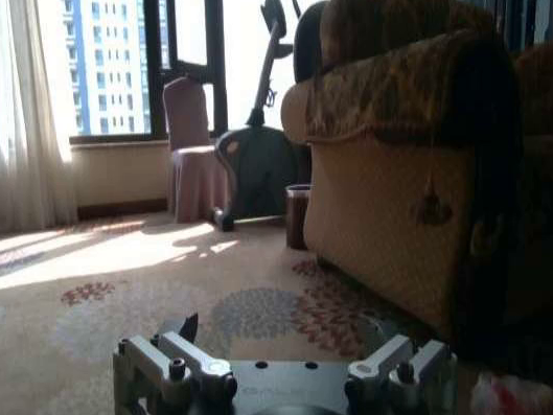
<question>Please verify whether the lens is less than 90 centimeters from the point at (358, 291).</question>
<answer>No</answer>
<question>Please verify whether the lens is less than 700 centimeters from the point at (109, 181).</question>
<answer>Yes</answer>
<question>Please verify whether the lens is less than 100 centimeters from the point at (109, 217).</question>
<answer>No</answer>
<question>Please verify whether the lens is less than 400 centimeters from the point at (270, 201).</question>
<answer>Yes</answer>
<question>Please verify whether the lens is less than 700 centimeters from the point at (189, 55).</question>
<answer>Yes</answer>
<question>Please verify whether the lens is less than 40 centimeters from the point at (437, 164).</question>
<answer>No</answer>
